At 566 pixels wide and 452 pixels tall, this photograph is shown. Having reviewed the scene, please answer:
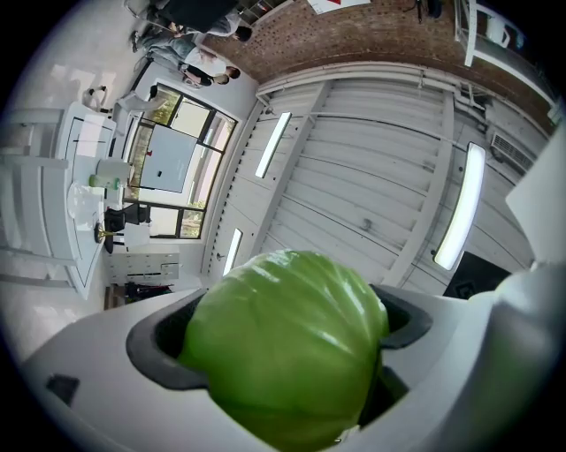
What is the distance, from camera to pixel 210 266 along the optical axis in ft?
12.667

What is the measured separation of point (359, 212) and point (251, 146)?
9.273 ft

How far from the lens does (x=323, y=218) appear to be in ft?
5.717

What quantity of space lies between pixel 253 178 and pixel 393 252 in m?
2.730

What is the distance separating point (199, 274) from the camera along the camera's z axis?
3872mm

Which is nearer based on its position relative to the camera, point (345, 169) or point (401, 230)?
point (401, 230)

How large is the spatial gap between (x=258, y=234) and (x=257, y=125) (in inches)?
107.10

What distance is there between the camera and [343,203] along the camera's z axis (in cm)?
158.4

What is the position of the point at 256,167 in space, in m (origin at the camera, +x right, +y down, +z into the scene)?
(-0.632, -1.245, 2.701)

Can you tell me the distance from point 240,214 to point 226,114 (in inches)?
98.97

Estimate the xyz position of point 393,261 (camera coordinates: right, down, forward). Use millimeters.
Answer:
(1182, 403, 1192)

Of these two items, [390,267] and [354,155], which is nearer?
[390,267]

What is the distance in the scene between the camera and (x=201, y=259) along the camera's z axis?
3.710 m

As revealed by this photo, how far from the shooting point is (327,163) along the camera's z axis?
173.0cm

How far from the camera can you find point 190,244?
10.755 feet

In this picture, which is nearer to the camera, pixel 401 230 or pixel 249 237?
pixel 401 230

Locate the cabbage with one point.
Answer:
(283, 349)

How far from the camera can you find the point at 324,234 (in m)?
1.726
